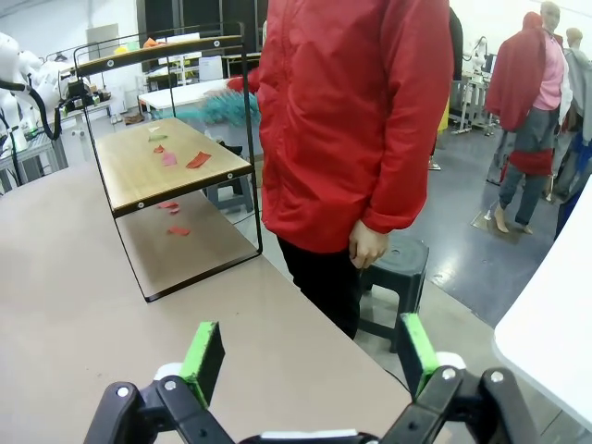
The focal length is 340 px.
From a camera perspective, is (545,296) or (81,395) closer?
(81,395)

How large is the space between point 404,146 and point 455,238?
5.955 feet

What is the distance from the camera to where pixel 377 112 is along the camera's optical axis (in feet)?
1.772

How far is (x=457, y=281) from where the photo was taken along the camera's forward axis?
1737mm

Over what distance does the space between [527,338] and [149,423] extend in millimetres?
492

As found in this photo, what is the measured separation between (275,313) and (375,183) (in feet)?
1.020

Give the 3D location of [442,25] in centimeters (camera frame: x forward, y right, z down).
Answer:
(42.6, 23.4, -33.1)

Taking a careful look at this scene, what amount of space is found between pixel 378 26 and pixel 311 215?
0.373 meters

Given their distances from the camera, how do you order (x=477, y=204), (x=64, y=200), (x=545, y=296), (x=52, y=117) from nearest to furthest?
(x=545, y=296) → (x=64, y=200) → (x=52, y=117) → (x=477, y=204)

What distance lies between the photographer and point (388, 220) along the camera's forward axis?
0.599m

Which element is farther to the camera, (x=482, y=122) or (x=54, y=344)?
(x=482, y=122)

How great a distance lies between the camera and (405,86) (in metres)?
0.475

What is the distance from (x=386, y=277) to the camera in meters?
1.235

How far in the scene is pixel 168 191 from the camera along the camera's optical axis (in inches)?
16.17

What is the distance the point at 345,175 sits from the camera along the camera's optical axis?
597 millimetres

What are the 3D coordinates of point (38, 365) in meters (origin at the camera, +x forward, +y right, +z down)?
(0.345, -0.370, 0.192)

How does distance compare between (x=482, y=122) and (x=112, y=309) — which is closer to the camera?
(x=112, y=309)

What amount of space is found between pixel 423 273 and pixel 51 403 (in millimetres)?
1253

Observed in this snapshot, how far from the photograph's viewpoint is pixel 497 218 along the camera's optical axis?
2141 millimetres

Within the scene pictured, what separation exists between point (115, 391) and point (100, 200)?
0.800 metres

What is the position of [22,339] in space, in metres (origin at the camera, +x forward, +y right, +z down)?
(0.378, -0.434, 0.170)

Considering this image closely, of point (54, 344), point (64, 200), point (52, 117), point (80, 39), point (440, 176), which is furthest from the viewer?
point (80, 39)

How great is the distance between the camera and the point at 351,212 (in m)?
0.632
